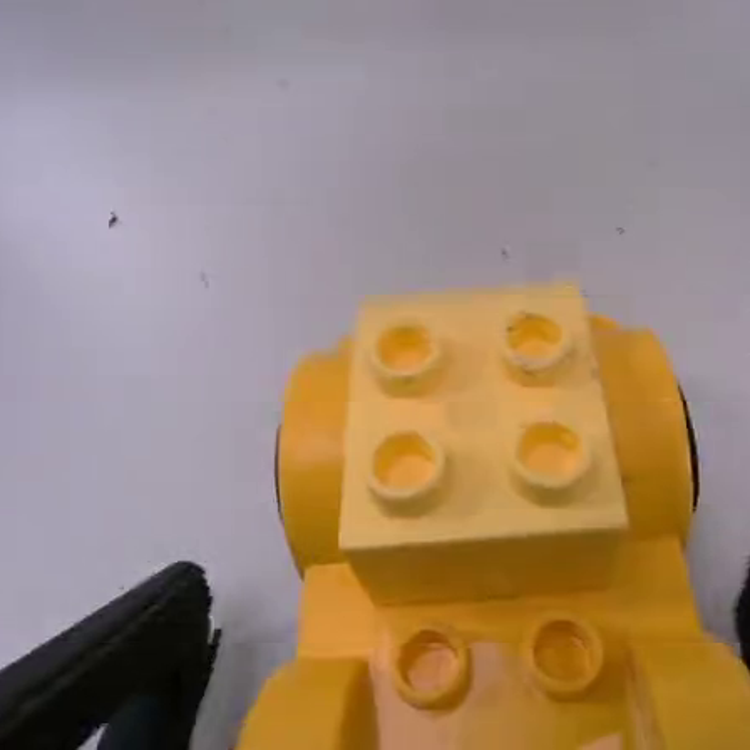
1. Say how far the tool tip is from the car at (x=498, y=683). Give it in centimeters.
1.8
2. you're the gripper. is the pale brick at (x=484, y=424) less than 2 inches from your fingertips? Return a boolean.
true
